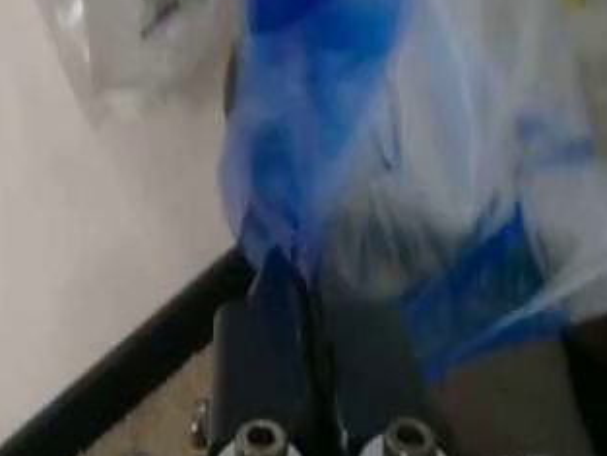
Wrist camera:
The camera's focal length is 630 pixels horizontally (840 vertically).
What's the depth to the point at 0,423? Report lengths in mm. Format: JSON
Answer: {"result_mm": 494}
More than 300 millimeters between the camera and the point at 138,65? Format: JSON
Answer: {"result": true}
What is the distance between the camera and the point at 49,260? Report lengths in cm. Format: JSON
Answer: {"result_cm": 47.7}
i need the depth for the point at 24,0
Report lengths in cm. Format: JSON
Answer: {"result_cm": 41.5}
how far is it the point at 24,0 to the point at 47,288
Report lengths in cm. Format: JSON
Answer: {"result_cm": 16.6}
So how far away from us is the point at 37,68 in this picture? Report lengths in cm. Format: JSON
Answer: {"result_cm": 43.2}
